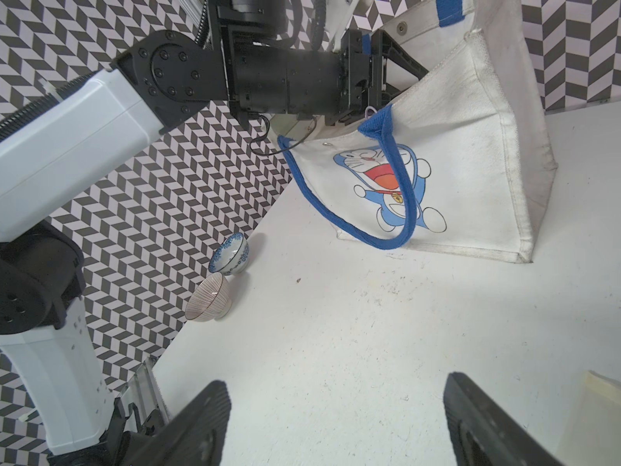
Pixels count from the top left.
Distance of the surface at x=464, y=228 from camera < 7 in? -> no
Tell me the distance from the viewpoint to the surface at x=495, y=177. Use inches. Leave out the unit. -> 9.6
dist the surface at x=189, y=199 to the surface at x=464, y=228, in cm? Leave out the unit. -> 63.1
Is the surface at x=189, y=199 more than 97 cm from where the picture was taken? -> no
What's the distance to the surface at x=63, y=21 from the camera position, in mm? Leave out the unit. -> 543
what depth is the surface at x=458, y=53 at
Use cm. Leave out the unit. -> 18.6
